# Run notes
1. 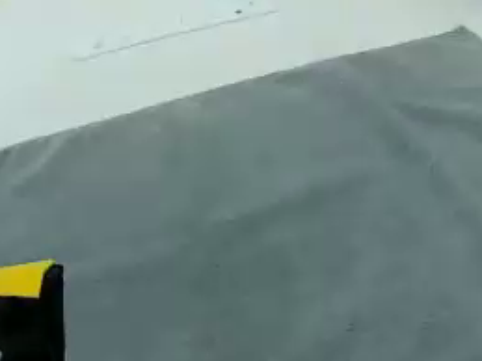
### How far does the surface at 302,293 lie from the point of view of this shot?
roughly 8.5 in

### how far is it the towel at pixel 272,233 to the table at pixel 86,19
roughly 20.5 in

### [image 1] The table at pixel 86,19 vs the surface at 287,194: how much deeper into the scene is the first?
roughly 12.2 in

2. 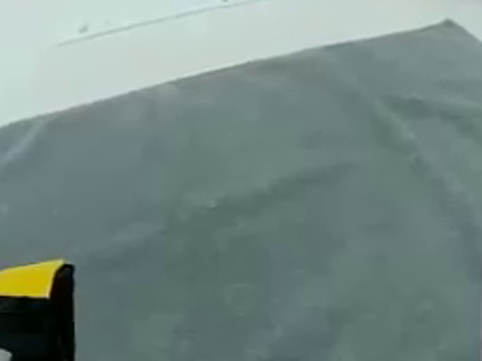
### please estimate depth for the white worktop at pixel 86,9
roughly 20.8 in

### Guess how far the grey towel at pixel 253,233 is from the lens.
roughly 9.5 in

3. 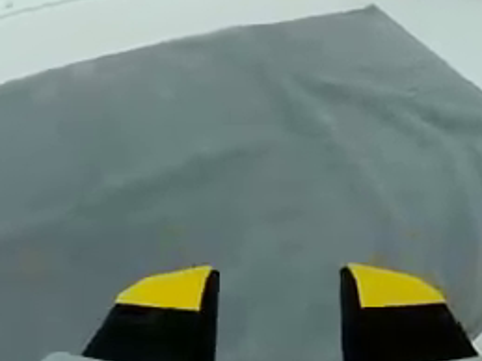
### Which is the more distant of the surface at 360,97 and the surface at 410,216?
the surface at 360,97

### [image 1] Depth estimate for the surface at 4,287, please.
roughly 3.7 in

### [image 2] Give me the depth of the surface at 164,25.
roughly 18.1 in

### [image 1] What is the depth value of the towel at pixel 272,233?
roughly 9.8 in

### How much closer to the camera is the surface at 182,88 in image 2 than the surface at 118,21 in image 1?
7.5 in

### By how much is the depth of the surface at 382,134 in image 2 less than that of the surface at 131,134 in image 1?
2.2 in

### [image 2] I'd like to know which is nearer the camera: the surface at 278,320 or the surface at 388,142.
the surface at 278,320

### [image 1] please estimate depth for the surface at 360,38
roughly 16.4 in

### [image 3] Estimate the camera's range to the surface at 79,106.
roughly 11.7 in

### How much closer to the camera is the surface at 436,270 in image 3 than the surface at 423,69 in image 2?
5.1 in

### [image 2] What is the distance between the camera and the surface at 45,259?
roughly 9.4 in

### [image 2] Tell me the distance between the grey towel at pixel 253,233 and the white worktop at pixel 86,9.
roughly 18.5 in

